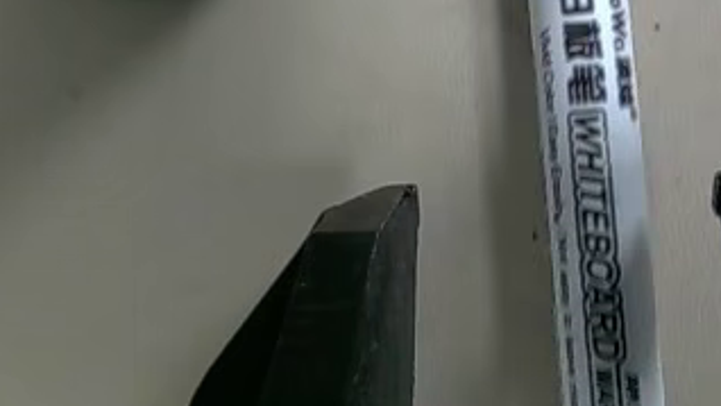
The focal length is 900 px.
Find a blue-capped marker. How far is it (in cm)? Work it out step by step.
Position in the image: (588, 175)
Edges: (545, 180), (645, 172)
Apparent size = sqrt((645 - 545)^2 + (180 - 172)^2) = 100 px
Actual size ≈ 1.3 cm
Depth = focal length * actual size / apparent size = 900 * 1.3 / 100 = 11.7 cm
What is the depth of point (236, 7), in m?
0.141
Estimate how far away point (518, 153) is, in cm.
13.3
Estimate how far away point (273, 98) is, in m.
0.139
